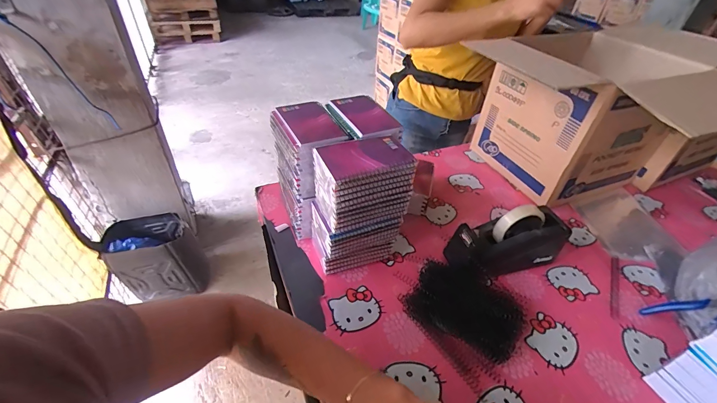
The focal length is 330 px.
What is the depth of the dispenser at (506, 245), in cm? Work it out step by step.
Edge pixels: (445, 258), (567, 226)
Real size ≈ 22.6 cm
Size in pixels = √((567 - 445)² + (258 - 226)²) = 126 px
Depth = focal length × real size / size in pixels = 330 × 22.6 / 126 = 59.2 cm
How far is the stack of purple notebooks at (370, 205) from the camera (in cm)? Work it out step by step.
Edge pixels: (364, 138), (364, 264)
Real size ≈ 21.2 cm
Size in pixels = 264 - 138 = 126 px
Depth = focal length × real size / size in pixels = 330 × 21.2 / 126 = 55.5 cm
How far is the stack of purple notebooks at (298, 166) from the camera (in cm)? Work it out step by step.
Edge pixels: (289, 105), (309, 238)
Real size ≈ 24.9 cm
Size in pixels = √((309 - 289)² + (238 - 105)²) = 134 px
Depth = focal length × real size / size in pixels = 330 × 24.9 / 134 = 61.3 cm
